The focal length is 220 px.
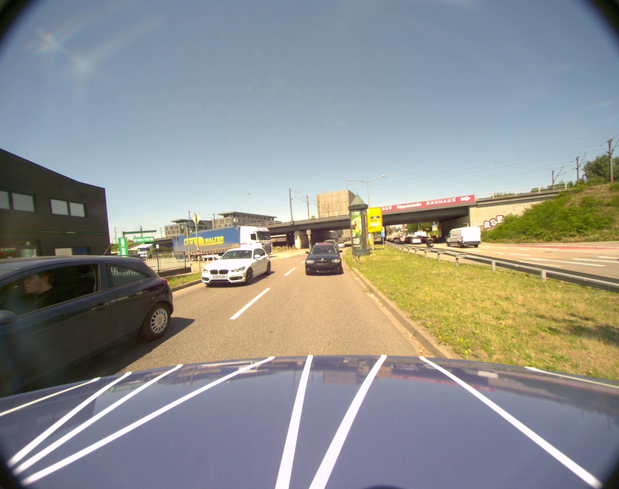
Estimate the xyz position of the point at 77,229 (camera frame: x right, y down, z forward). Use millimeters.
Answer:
(-17514, -1291, 16356)

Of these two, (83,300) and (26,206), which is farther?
(26,206)

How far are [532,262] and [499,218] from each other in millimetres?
28326

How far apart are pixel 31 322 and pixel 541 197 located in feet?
157

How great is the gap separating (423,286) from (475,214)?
38.0m

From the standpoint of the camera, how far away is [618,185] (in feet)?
86.6

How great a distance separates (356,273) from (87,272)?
28.7ft

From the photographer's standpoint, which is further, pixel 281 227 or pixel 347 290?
pixel 281 227

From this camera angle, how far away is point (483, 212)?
3541 centimetres

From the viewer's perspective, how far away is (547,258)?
13.9 metres

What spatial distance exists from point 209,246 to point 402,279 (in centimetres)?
2678

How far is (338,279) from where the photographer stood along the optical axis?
9317 mm

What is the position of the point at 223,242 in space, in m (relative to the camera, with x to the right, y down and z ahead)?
(-10.99, -0.59, 27.43)

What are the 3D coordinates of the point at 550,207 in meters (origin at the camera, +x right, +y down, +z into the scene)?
(30.97, -5.11, 28.06)

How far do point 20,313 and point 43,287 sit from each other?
1.82 feet

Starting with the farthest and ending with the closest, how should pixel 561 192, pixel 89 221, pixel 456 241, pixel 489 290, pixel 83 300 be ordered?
pixel 561 192 > pixel 456 241 > pixel 89 221 > pixel 489 290 > pixel 83 300

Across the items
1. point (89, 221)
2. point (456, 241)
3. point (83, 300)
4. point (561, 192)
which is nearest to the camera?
point (83, 300)

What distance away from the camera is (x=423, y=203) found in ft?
130

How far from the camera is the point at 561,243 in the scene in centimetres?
2395

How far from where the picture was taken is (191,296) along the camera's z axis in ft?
24.5

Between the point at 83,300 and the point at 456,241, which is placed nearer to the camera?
the point at 83,300

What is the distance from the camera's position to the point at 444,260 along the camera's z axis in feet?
50.4

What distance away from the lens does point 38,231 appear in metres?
13.9
